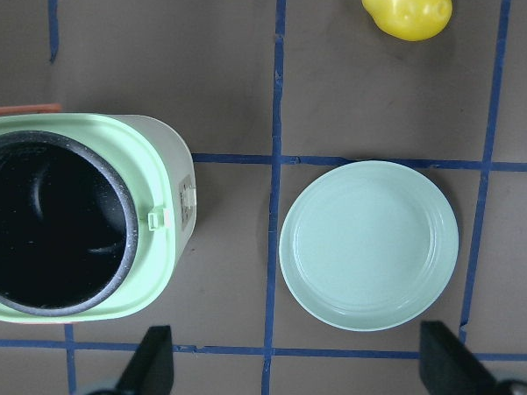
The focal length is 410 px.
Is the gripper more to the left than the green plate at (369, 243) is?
yes
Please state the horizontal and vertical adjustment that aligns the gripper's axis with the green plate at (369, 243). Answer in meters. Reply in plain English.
The gripper should go 0.11 m to the right and 0.04 m down.
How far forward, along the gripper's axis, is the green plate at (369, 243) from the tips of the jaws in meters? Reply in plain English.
0.31 m.
